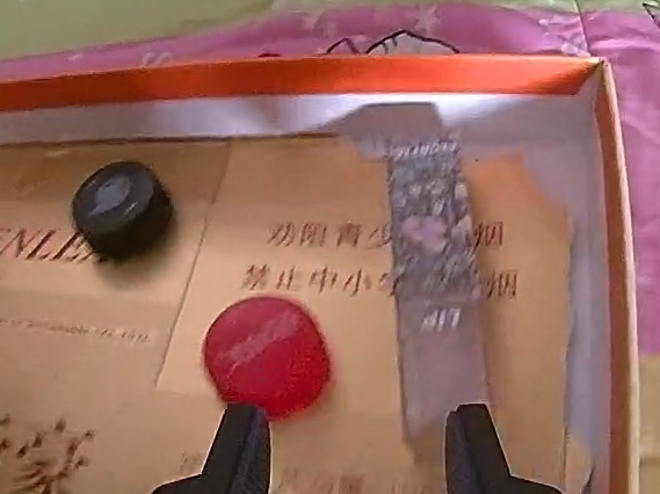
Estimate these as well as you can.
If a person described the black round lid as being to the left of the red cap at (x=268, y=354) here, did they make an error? no
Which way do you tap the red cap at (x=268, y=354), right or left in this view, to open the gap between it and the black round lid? right
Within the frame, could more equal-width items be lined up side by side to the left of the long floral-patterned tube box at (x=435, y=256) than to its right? yes
